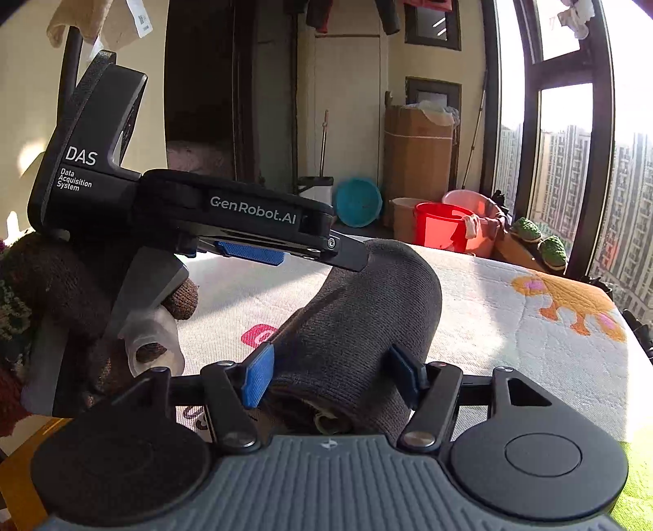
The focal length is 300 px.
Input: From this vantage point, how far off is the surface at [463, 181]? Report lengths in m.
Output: 2.12
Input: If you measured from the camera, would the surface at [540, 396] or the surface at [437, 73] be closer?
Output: surface at [540, 396]
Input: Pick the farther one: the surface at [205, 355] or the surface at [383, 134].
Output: surface at [383, 134]
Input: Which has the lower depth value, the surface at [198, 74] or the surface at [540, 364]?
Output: surface at [540, 364]
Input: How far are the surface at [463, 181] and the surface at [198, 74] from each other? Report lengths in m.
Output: 1.97
